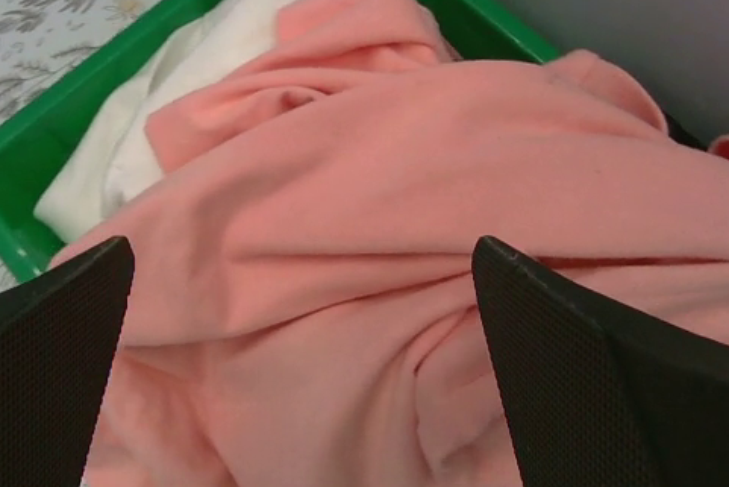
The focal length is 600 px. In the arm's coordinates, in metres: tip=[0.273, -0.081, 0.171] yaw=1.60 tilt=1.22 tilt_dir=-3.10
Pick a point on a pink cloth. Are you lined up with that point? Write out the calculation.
Pink cloth: at (300, 387)
Where the gripper would land, going straight down: (308, 284)
Offset right in the picture ≈ -0.003 m
Offset up in the picture ≈ -0.032 m
Picture right, in the arm's axes = (cos(yaw), sin(yaw)) = (cos(1.60), sin(1.60)) = (-0.029, 1.000)
Picture up, in the arm's axes = (-sin(yaw), cos(yaw)) = (-1.000, -0.029)
Move = offset right · picture right + offset up · picture up = -0.003 · (-0.029, 1.000) + (-0.032) · (-1.000, -0.029) = (0.032, -0.002) m
Goal = tip + move = (0.273, -0.081) + (0.032, -0.002) = (0.305, -0.083) m
Distance to move = √(0.032² + (-0.002)²) = 0.032 m
Lined up (within 0.02 m)? 0.032 ≥ 0.02, so no
